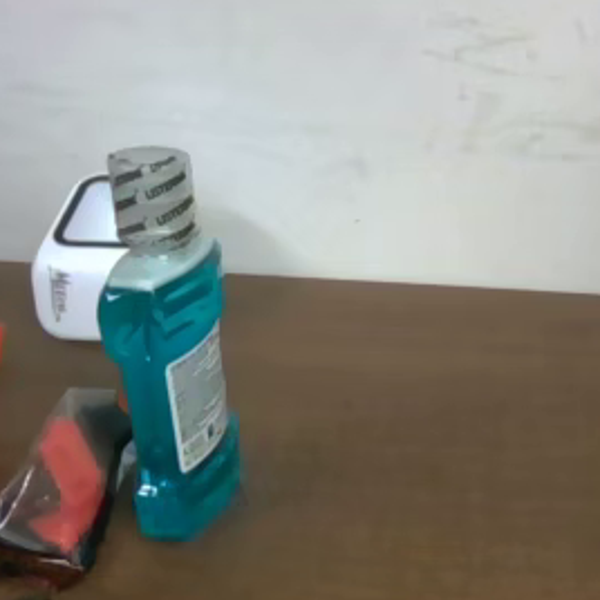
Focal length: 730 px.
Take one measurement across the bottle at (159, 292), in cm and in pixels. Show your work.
Physical size ~ 17.6 cm
Edge pixels: (146, 149), (184, 539)
Size in the image = sqrt((184 - 146)**2 + (539 - 149)**2) = 392 px
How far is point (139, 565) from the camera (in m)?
0.335
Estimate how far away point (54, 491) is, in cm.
33.5
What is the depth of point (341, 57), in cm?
54.7
